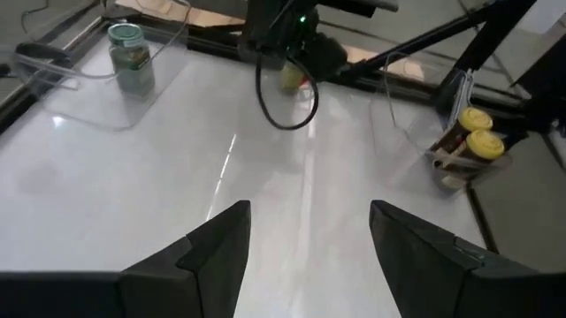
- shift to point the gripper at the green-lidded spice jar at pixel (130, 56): left 0.239m, up 0.059m
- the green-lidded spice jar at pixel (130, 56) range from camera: 0.417m
